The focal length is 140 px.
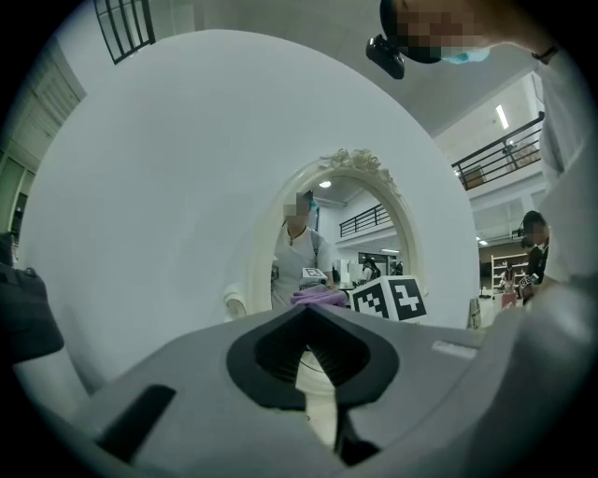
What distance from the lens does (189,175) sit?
0.850 ft

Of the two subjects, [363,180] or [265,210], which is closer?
[265,210]

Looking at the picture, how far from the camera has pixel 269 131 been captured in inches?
13.26

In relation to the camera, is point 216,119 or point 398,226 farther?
point 398,226

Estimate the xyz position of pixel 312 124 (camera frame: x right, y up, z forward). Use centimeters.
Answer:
(3.5, 36.8, 38.7)

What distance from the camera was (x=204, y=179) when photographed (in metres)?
0.268

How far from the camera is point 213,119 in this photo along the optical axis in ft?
0.966

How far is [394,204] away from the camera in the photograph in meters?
0.425

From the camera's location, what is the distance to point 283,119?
0.359m

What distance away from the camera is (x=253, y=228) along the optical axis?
0.287 meters

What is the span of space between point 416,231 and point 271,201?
48.1cm

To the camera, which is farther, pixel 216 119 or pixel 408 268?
pixel 408 268

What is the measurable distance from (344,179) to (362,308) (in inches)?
14.56

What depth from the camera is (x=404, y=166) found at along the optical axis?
1.657 feet

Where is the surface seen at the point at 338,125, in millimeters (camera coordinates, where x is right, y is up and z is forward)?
(133, 405, 424)

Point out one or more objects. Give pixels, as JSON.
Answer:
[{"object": "mirror", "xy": [360, 230]}]

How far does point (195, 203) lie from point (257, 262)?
0.185 m

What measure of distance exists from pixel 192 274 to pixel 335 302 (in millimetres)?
292
